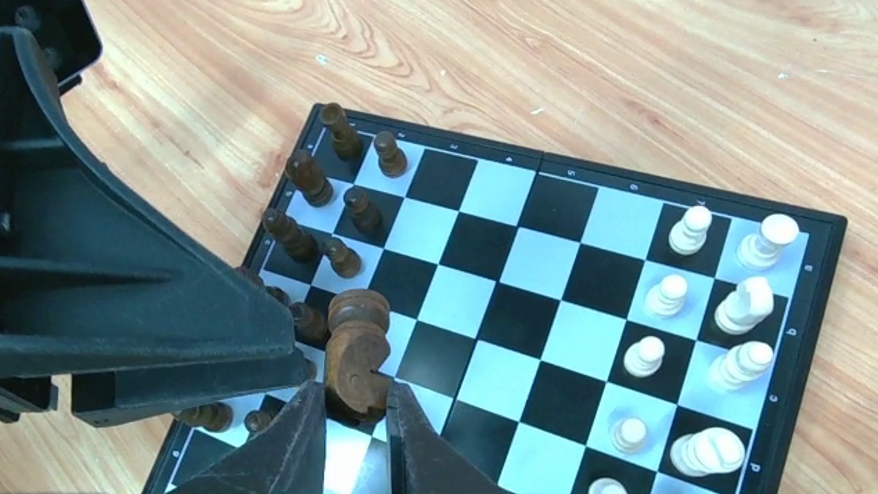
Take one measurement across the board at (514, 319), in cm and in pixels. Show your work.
True size ≈ 28.2 cm
Edge pixels: (245, 261), (805, 382)
Size in the image = sqrt((805 - 245)^2 + (382 - 261)^2) = 573 px
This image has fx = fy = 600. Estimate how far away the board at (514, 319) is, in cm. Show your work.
Distance from the camera = focal length * true size / size in the image = 600 * 28.2 / 573 = 29.5 cm
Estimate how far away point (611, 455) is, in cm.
26.7
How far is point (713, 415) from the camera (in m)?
0.261
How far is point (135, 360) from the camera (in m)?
0.154
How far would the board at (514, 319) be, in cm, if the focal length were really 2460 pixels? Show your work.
Distance from the camera = focal length * true size / size in the image = 2460 * 28.2 / 573 = 121.1 cm
